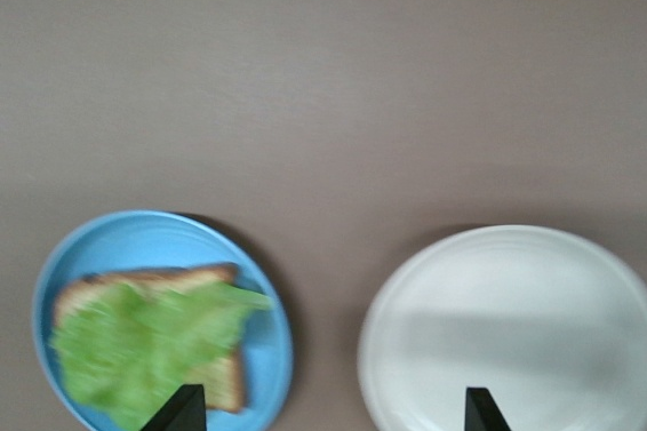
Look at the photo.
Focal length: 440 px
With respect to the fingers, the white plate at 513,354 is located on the right.
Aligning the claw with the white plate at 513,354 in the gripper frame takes 116 mm right and 42 mm down.
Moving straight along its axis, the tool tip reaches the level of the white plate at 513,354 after 146 mm.
